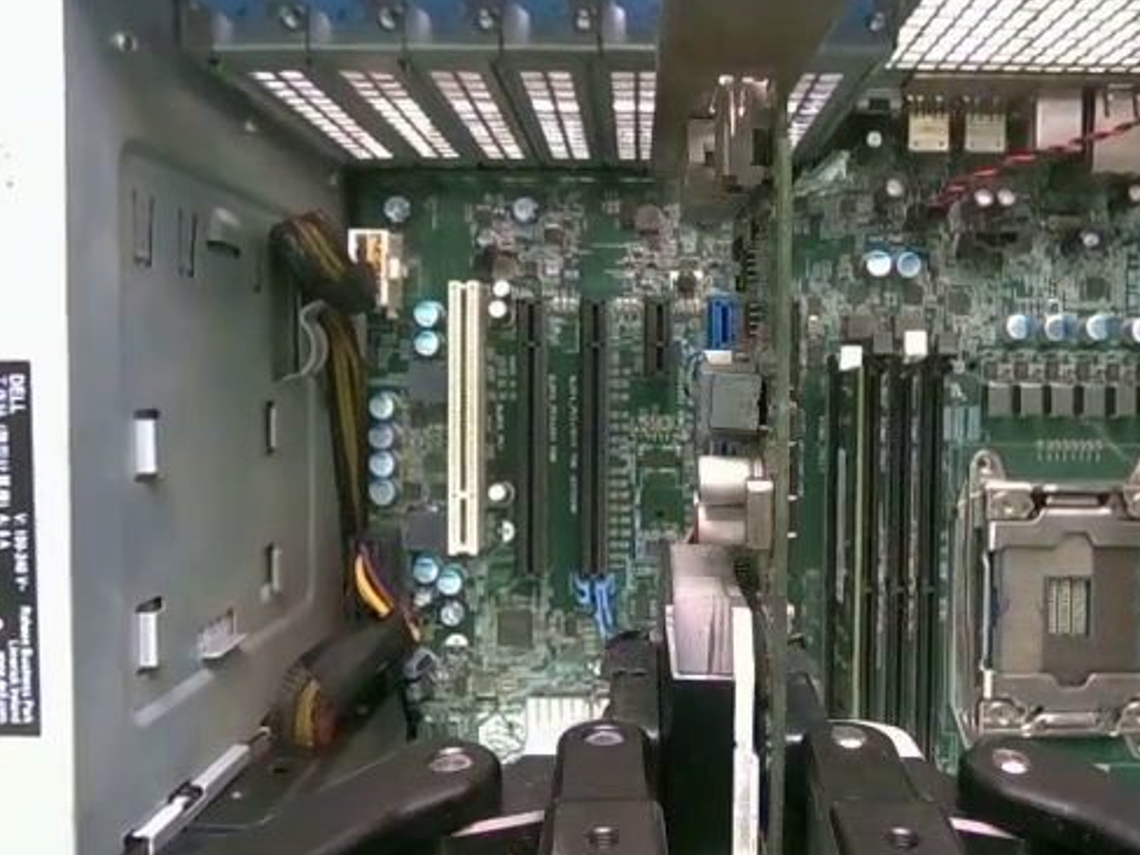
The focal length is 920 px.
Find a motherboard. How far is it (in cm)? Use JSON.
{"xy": [610, 438], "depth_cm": 30.1}
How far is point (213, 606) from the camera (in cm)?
21.1
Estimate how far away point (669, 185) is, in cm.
30.0
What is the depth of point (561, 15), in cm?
18.7
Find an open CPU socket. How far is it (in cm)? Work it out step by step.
Pixel: (1071, 603)
Edge pixels: (1067, 736), (1071, 481)
Apparent size = sqrt((1071 - 1067)^2 + (736 - 481)^2) = 255 px
Actual size: about 8.4 cm
Distance from the camera = focal length * actual size / apparent size = 920 * 8.4 / 255 = 30.3 cm
